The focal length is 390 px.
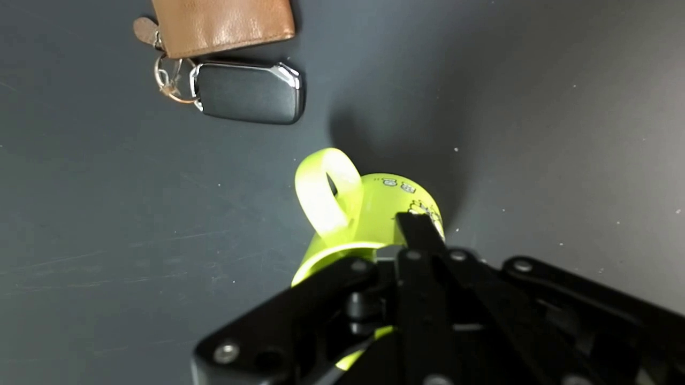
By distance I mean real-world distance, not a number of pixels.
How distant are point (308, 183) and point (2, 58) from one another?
26.0 centimetres

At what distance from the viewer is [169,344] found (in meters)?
0.38

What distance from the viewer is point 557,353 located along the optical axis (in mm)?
76

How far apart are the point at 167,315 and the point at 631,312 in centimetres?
36.2

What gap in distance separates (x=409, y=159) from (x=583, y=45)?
4.63 inches

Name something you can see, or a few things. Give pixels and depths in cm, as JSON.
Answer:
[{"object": "black key fob", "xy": [249, 93], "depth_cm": 25.0}]

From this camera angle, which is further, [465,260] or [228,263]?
[228,263]

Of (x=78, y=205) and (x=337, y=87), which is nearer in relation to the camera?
(x=337, y=87)

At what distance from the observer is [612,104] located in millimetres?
232

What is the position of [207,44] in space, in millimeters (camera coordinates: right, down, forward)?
(-79, -87, 227)

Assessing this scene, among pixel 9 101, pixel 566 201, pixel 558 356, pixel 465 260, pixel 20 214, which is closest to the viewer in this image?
pixel 558 356

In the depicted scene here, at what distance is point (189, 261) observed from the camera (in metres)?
0.33

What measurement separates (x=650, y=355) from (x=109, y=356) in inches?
17.87

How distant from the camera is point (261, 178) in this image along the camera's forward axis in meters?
0.29

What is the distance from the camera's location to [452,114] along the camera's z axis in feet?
0.82

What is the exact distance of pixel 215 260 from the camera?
32.7 centimetres

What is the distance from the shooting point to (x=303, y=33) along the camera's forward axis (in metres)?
0.24

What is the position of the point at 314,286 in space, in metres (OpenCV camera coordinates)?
(-0.008, 0.026, 0.109)
